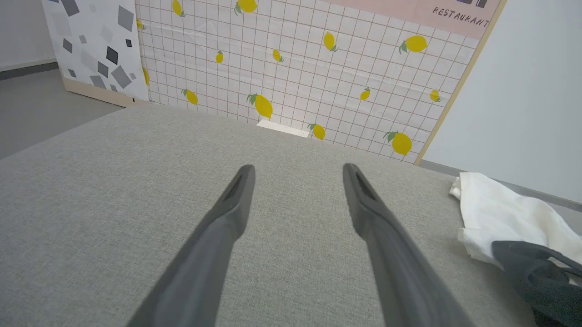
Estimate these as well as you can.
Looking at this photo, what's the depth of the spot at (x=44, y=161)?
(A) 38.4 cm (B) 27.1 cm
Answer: (B) 27.1 cm
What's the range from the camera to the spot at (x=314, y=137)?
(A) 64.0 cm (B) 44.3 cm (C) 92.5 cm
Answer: (C) 92.5 cm
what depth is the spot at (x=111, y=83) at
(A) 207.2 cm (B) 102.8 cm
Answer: (B) 102.8 cm
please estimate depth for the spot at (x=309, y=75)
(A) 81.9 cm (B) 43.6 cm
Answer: (A) 81.9 cm
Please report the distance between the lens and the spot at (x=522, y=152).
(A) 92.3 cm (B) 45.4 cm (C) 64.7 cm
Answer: (A) 92.3 cm
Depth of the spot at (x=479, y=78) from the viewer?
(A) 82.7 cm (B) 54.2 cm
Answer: (A) 82.7 cm
